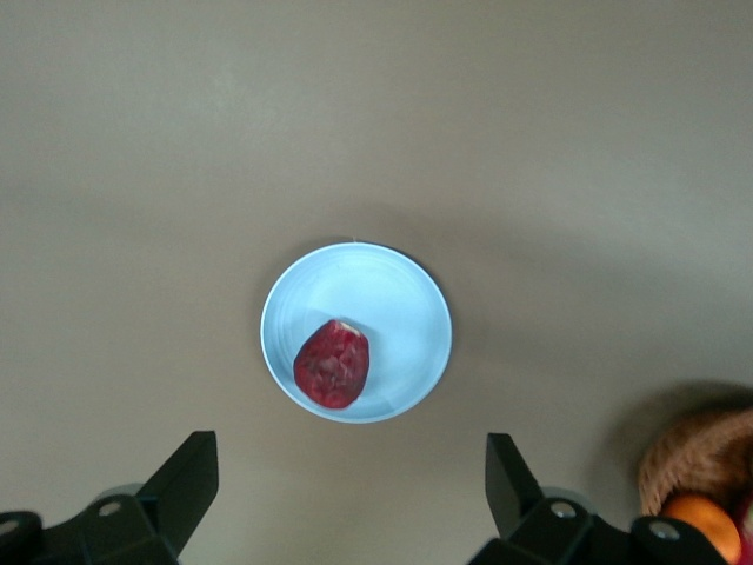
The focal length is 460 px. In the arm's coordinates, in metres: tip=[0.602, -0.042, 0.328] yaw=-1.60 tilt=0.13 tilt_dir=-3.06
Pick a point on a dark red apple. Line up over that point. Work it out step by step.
Dark red apple: pixel (331, 365)
Spot straight below the gripper: (365, 280)
Offset right in the image ≈ -0.034 m
Offset up in the image ≈ -0.073 m
Image right, in the arm's axes = (cos(yaw), sin(yaw)) = (cos(-1.60), sin(-1.60)) = (-0.029, -1.000)
Image up, in the arm's axes = (-sin(yaw), cos(yaw)) = (1.000, -0.029)
Move = offset right · image right + offset up · image up = -0.034 · (-0.029, -1.000) + (-0.073) · (1.000, -0.029) = (-0.072, 0.036) m
Goal = tip + move = (0.602, -0.042) + (-0.072, 0.036) = (0.530, -0.006) m
Length of the move = √((-0.072)² + 0.036²) = 0.080 m
Already lined up (within 0.02 m)? 0.080 ≥ 0.02, so no
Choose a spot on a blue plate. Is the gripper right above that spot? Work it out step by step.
Blue plate: pixel (365, 285)
Spot straight below the gripper: (365, 280)
Offset right in the image ≈ 0.000 m
Offset up in the image ≈ -0.006 m
Image right, in the arm's axes = (cos(yaw), sin(yaw)) = (cos(-1.60), sin(-1.60)) = (-0.029, -1.000)
Image up, in the arm's axes = (-sin(yaw), cos(yaw)) = (1.000, -0.029)
Move = offset right · image right + offset up · image up = 0.000 · (-0.029, -1.000) + (-0.006) · (1.000, -0.029) = (-0.006, 0.000) m
Goal = tip + move = (0.602, -0.042) + (-0.006, 0.000) = (0.596, -0.042) m
Length of the move = √((-0.006)² + 0.000²) = 0.006 m
Lined up (within 0.02 m)? 0.006 < 0.02, so yes
